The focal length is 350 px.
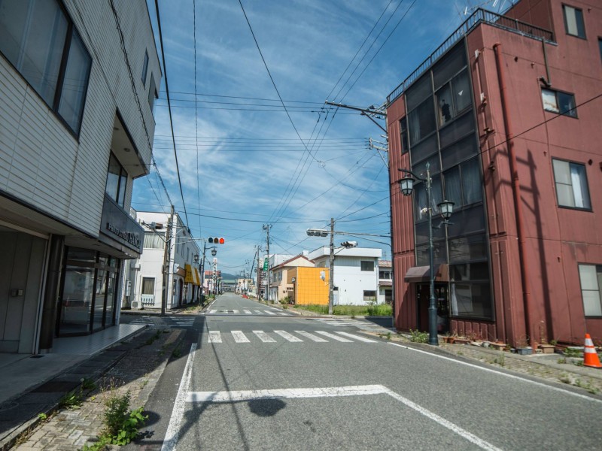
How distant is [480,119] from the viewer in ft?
40.0

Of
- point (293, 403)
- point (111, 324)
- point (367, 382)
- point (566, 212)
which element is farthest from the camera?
point (111, 324)

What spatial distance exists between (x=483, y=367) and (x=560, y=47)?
12.7 metres

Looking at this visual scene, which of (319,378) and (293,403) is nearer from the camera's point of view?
(293,403)

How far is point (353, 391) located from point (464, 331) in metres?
7.97

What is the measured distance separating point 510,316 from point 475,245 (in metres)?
2.59

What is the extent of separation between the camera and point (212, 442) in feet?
13.1

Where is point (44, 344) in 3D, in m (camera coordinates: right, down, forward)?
(-6.09, 2.83, 8.36)

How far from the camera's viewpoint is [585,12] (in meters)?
14.4

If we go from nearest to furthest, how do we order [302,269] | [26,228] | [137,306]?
[26,228] < [137,306] < [302,269]

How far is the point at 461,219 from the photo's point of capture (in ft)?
42.3

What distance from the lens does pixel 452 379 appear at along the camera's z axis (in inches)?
273

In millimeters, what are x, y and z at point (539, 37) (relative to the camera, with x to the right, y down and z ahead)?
(8899, -7015, 13172)

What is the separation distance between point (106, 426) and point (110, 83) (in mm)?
8823

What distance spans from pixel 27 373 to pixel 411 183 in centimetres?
1182

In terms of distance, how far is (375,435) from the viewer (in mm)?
4168

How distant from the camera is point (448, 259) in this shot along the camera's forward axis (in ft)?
43.7

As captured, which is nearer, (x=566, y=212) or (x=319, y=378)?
(x=319, y=378)

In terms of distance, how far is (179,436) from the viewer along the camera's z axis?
164 inches

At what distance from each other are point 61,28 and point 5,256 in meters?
5.47

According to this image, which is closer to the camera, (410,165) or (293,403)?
(293,403)

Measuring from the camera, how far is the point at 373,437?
4.12 m

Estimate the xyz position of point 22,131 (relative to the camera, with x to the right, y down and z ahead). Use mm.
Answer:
(-4353, -1474, 5504)
